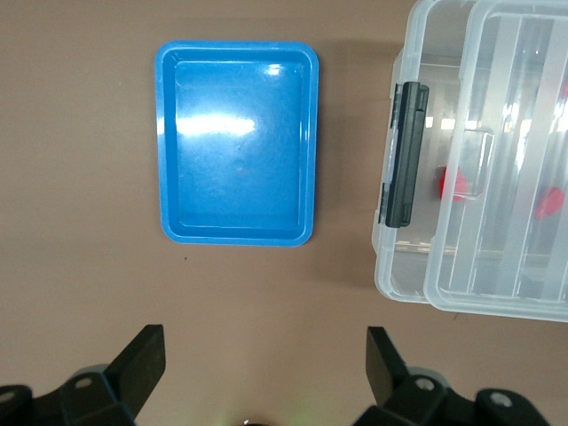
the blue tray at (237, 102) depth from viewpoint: 579 mm.
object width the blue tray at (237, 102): 262 mm.
